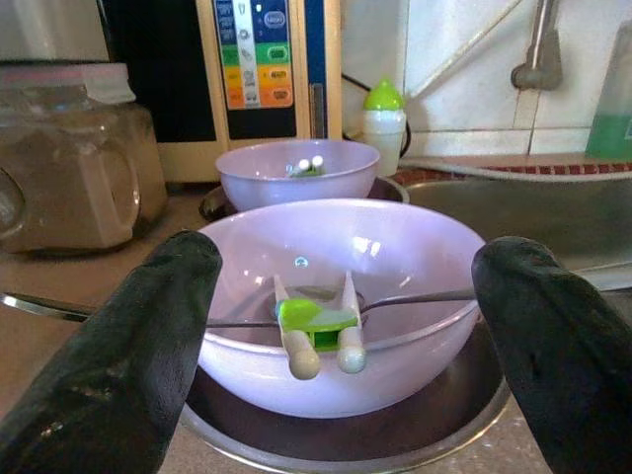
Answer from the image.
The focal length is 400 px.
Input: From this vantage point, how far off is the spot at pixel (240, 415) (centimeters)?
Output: about 15.9 cm
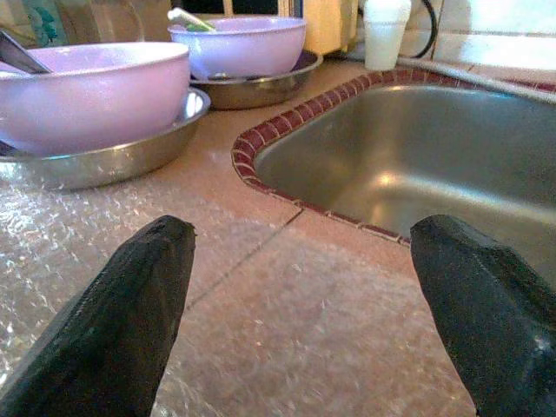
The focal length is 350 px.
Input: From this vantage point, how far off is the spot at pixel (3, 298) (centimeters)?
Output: about 14.5 cm
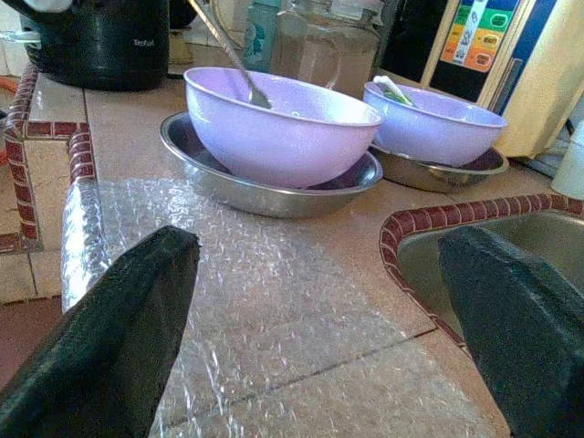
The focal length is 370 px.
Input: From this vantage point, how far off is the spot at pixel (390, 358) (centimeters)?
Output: about 16.2 cm
